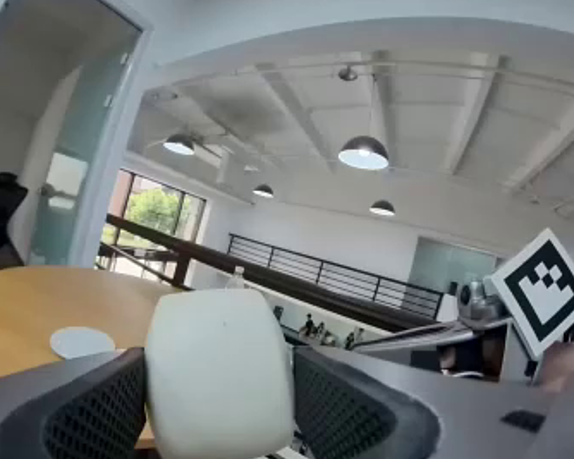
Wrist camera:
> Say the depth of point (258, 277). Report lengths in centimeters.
106.7 cm
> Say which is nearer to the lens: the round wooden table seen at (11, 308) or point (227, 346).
Point (227, 346)
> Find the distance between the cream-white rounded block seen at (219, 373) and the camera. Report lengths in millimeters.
79 mm
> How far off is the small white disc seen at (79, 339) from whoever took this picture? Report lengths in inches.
17.9 in
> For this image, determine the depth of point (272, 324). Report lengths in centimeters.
9.9 cm
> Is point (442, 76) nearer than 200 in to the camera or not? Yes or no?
Yes
